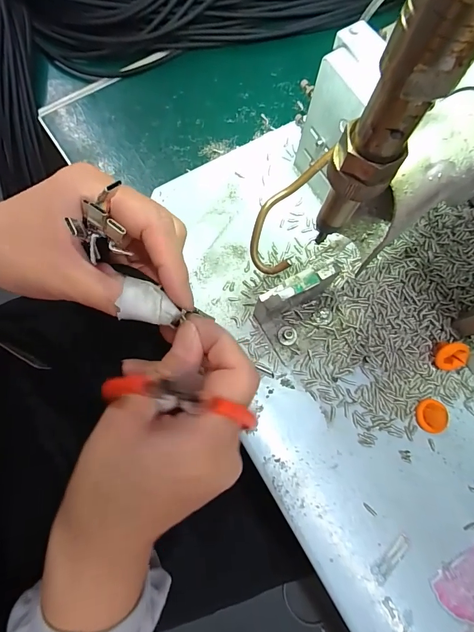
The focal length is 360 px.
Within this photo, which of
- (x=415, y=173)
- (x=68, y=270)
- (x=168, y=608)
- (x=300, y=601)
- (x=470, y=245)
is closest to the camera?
(x=415, y=173)

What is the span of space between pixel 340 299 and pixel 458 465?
123 millimetres

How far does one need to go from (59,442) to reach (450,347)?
0.31m

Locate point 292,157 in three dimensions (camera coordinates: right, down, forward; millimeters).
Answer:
(41, -118, 265)

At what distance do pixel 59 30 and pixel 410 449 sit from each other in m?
0.41

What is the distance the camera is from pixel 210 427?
14.1cm

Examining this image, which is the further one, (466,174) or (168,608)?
(168,608)

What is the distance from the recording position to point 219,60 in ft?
0.99

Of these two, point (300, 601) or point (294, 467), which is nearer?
point (294, 467)

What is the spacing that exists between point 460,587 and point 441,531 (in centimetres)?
2.9

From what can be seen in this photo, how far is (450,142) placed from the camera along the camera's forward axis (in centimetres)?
12.2

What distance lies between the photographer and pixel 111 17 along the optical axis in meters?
0.28

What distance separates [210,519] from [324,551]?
244mm

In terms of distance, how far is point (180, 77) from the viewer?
0.30m

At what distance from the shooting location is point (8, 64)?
28.6 centimetres

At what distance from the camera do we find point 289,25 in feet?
1.01

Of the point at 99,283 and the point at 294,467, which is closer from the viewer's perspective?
the point at 99,283

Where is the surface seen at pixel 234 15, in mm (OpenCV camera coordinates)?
(-2, -251, 297)

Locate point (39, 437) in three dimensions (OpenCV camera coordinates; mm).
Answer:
(-166, 102, 299)

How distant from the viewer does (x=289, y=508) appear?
8.13 inches

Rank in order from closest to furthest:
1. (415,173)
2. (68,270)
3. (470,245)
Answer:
(415,173) → (68,270) → (470,245)

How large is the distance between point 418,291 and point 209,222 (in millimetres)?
151

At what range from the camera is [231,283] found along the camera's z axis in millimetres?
240
